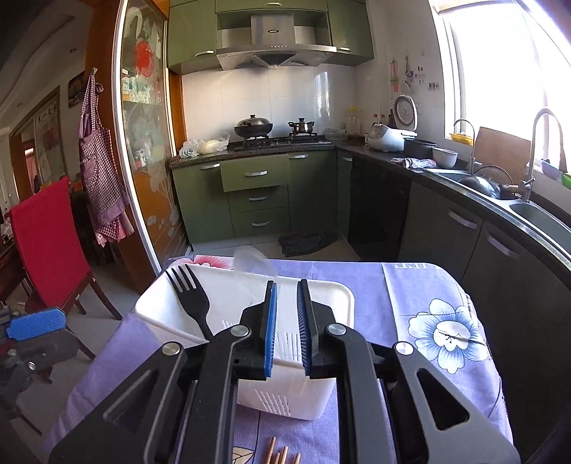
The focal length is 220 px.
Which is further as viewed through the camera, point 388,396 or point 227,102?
point 227,102

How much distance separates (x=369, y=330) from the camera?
0.27m

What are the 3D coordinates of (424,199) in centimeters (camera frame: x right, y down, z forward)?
(55.9, -14.4, 73.4)

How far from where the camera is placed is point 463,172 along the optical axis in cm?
79.7

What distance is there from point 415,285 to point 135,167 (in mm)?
1360

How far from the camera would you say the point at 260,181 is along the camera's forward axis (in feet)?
4.96

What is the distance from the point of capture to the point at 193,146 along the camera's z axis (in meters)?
1.62

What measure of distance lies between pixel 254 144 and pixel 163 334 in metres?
1.76

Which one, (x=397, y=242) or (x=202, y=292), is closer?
(x=202, y=292)

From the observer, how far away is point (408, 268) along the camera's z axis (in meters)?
0.38

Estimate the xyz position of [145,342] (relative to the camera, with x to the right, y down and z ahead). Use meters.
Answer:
(-0.213, 0.164, 0.261)

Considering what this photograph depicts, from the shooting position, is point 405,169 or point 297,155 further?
point 297,155

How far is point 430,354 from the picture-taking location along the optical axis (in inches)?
8.34

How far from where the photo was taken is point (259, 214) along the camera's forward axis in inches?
69.06

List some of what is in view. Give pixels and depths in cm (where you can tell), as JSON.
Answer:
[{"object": "white utensil holder", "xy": [286, 399], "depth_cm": 12.9}, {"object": "sink", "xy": [535, 217]}, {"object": "red chair", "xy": [46, 243]}, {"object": "translucent spoon", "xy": [253, 260]}, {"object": "black fork", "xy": [189, 296], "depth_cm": 16.1}]

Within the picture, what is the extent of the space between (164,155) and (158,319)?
1.65 m

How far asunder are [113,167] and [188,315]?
1161mm

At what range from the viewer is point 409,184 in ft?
2.69
